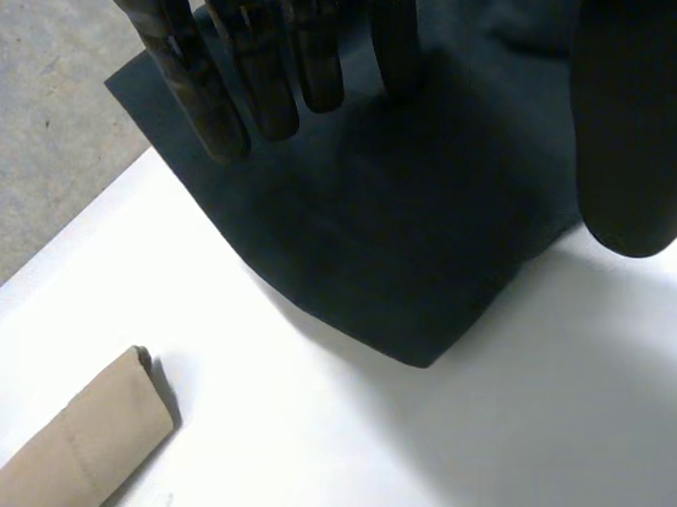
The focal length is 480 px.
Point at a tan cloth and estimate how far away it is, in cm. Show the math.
Pixel: (77, 461)
Opposite edges: (59, 414), (123, 481)
Size in pixels = sqrt((123 - 59)**2 + (481 - 414)**2) = 93 px
True size ~ 3.7 cm
Depth = focal length * true size / size in pixels = 480 * 3.7 / 93 = 19.1 cm
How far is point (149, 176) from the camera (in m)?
0.534
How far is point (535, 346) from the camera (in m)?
0.148
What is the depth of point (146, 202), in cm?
47.1
